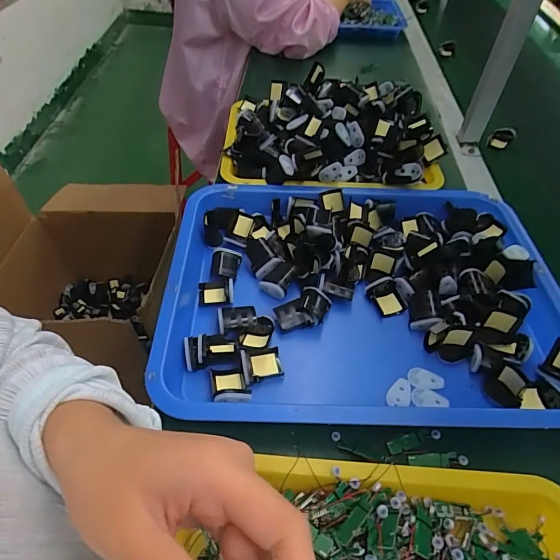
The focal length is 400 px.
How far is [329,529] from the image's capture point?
288mm

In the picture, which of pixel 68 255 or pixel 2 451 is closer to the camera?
pixel 2 451

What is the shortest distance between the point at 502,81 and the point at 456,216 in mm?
254

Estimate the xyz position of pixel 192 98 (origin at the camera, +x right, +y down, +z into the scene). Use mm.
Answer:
(-254, -519, 1170)

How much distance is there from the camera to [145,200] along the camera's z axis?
1.15 meters

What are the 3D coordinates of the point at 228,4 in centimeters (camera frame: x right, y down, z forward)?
(-12.3, -64.7, 97.8)

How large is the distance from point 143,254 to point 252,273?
0.84m

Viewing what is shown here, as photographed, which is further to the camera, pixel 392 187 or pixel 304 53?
pixel 304 53

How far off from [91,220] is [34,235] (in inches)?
6.61

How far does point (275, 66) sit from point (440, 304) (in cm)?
79.5

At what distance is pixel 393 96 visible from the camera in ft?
2.02

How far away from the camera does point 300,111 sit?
0.63 meters

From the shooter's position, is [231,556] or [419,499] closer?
[231,556]

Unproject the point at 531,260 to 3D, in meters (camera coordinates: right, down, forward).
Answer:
(0.294, -0.021, 0.472)

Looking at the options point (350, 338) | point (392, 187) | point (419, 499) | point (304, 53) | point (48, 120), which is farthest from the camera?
point (48, 120)

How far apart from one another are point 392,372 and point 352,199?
0.800 ft

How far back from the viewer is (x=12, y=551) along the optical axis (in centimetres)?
17.3

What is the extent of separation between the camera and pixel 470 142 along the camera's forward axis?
0.72m

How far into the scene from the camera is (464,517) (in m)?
0.31

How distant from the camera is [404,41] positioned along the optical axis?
3.523ft

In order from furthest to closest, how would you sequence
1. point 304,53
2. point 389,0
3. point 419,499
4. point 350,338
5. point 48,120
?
point 48,120
point 389,0
point 304,53
point 350,338
point 419,499

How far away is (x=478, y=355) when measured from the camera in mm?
415

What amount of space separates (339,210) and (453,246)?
0.504 ft
